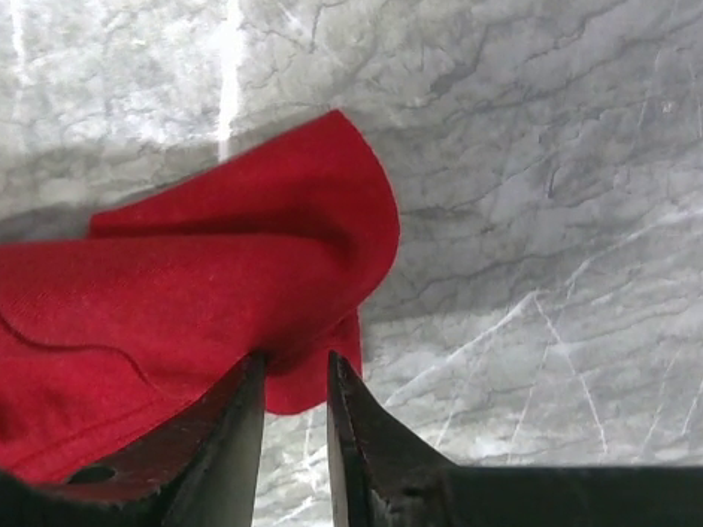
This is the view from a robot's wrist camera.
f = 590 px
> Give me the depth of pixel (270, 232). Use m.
Looks like 0.14 metres.
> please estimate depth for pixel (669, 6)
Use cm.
Close to 12 centimetres.
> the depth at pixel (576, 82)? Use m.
About 0.13 metres.
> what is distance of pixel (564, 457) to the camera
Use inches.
Depth: 7 inches.
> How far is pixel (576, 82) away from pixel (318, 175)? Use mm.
Around 59 millimetres.
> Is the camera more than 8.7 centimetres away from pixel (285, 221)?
yep
